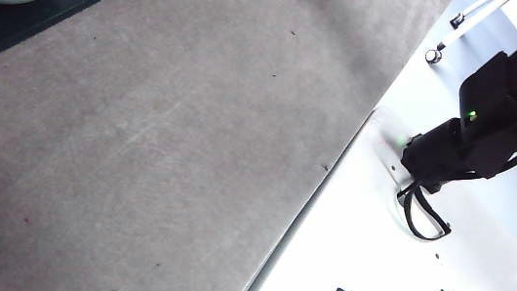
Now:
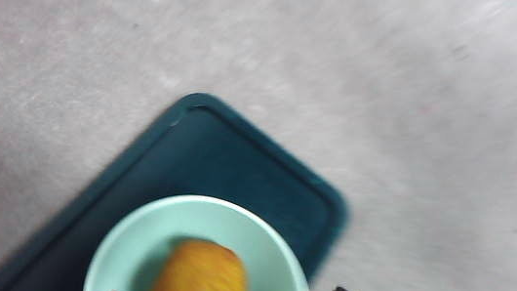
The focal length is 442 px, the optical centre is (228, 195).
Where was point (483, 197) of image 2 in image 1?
[270, 1]
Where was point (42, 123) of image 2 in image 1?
out of view
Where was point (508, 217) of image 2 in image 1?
[286, 20]
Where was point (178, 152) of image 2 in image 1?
out of view
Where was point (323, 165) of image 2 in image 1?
out of view
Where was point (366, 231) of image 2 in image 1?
out of view
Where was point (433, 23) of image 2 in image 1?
out of view
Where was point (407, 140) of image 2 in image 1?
out of view
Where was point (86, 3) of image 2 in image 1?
out of view
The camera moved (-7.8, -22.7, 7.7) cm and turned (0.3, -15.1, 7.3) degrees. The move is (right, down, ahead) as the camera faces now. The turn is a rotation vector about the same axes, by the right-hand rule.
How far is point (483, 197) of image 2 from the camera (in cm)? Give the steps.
Same point in image 1: (270, 1)
Lens distortion: small
Without the rotation = (270, 1) rotated by (-0.3, 15.1, -7.3) degrees = (366, -18)
Disparity in y = -18 − 197 = -215 px
Pixels from centre = -18 − 195 = -213 px
Depth = (focal length × move down − pixels from centre × move ahead) ÷ disparity = (442 × (-22.7) − (-213) × 7.7) ÷ (-215) = (-10033.4 − (-1640.1)) ÷ (-215) = -8393.3 ÷ (-215) = 39.0 cm
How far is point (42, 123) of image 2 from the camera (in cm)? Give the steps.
Same point in image 1: out of view, so can't triangulate
Depth ≈ 32.5 cm
